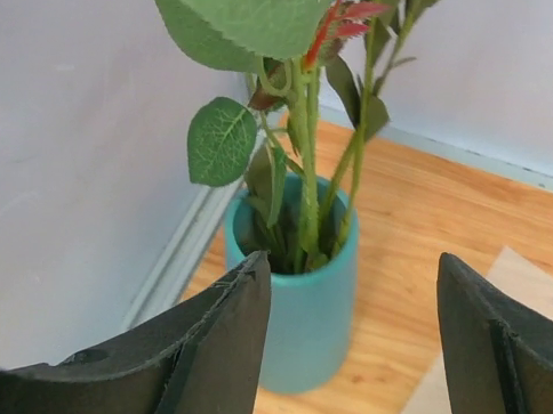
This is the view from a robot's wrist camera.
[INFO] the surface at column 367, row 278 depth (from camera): 475 millimeters
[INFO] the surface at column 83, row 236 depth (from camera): 408 millimeters
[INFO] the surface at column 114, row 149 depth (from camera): 408 millimeters
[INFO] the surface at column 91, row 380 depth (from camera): 56 millimeters
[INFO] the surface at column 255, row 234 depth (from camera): 284 millimeters
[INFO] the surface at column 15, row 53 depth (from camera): 298 millimeters
